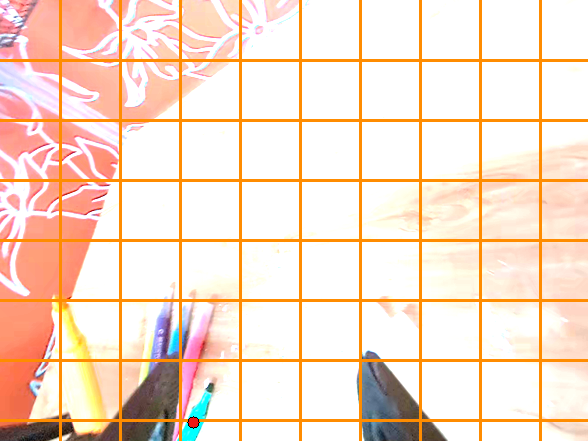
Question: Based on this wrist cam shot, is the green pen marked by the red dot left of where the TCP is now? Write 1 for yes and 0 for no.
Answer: 1

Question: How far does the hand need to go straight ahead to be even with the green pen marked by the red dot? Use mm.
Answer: The green pen marked by the red dot: 106 millimetres.

